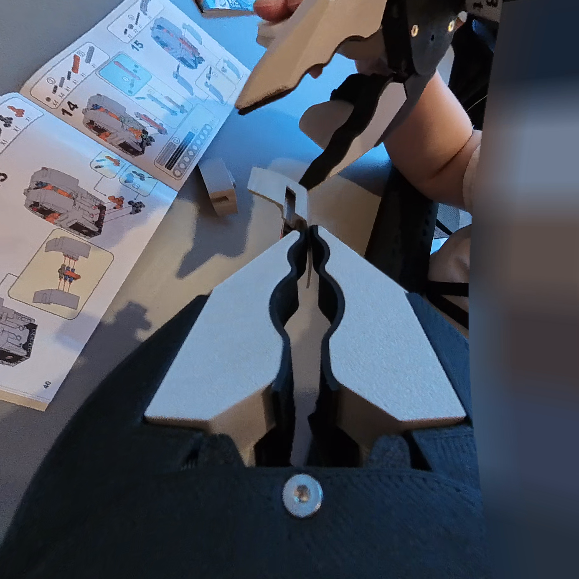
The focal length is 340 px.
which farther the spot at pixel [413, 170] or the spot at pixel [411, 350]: The spot at pixel [413, 170]
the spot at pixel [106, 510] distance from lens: 54 millimeters
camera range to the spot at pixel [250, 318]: 90 millimeters
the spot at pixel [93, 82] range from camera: 268 millimeters
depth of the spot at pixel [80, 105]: 261 millimeters
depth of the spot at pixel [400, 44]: 187 millimeters
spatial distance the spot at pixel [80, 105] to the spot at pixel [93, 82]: 25 millimeters
